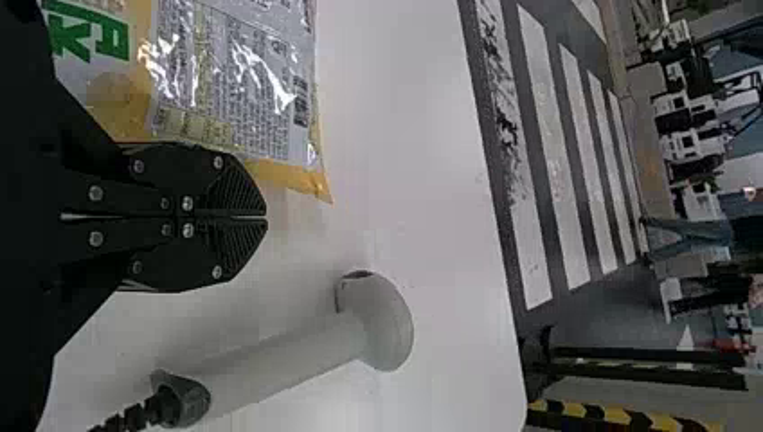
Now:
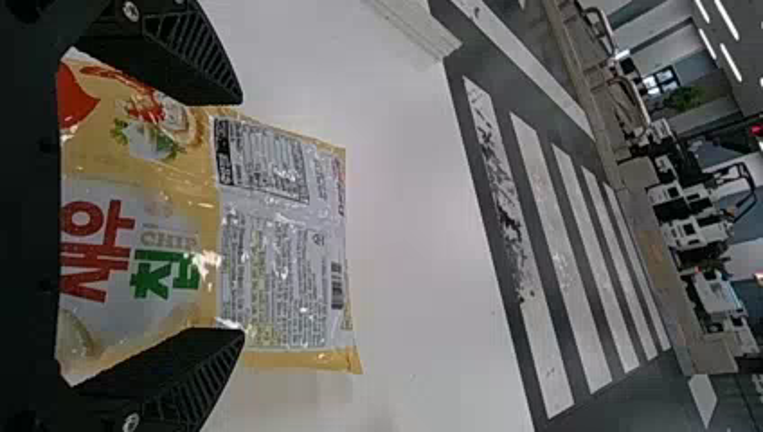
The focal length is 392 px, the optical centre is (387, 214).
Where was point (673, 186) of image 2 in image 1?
[680, 96]
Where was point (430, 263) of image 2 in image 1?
[413, 120]
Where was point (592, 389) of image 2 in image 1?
[571, 286]
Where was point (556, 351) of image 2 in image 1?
[541, 252]
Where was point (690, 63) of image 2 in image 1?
out of view
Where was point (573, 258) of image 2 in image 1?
[567, 165]
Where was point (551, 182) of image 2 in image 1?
[554, 85]
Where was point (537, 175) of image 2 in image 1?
[539, 77]
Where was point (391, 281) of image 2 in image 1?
[369, 130]
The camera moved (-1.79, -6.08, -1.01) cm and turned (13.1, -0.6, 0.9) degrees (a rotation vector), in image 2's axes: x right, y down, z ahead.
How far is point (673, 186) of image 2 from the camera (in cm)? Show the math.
Same point in image 1: (680, 96)
Lens distortion: small
Without the rotation = (680, 96) rotated by (-13.1, 0.6, -0.9) degrees = (673, 184)
Disparity in y = 184 - 186 = -2 px, too small to triangulate
Depth by eye ≈ 758.4 cm
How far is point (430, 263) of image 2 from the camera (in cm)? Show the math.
Same point in image 1: (413, 120)
Lens distortion: small
Without the rotation = (413, 120) rotated by (-13.1, 0.6, -0.9) degrees = (416, 211)
Disparity in y = 211 - 263 = -52 px
Pixels from centre = 211 - 214 = -3 px
Depth = (focal length · move down - pixels from centre · move ahead) / disparity = (392 · (-6.08) - (-3) · (-1.01)) / (-52) = (-2383.36 - 3.03) / (-52) = -2386.39 / (-52) = 45.9 cm
